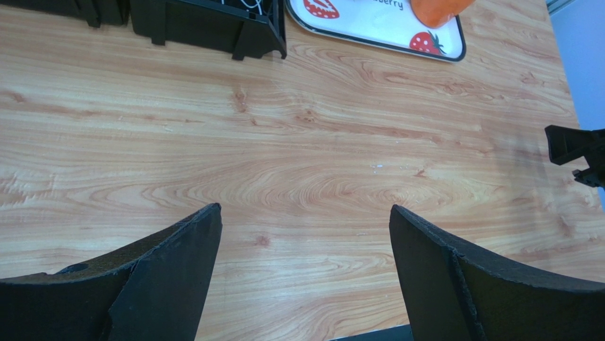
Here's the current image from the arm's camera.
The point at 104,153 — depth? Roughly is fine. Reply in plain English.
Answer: The depth of the point at 104,153 is 30 cm.
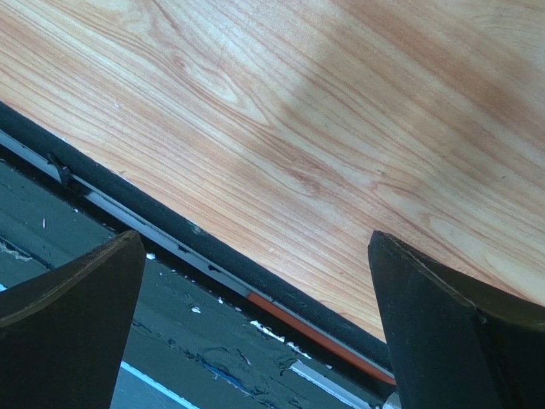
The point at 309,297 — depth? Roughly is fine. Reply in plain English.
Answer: The depth of the point at 309,297 is 23 cm.
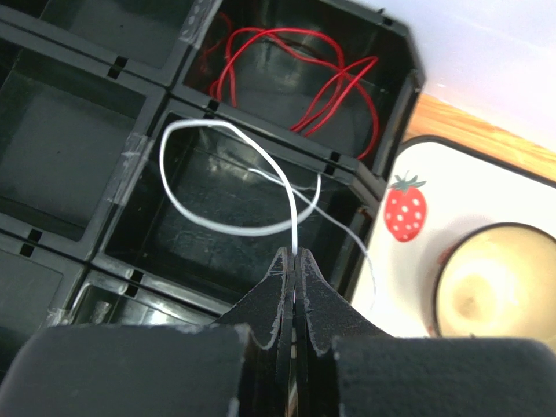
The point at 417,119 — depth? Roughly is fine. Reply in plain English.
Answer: The depth of the point at 417,119 is 35 cm.
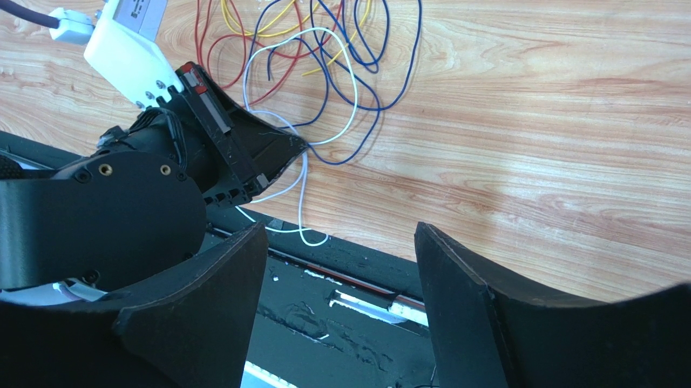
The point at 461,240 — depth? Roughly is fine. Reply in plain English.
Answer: The depth of the point at 461,240 is 28 cm.
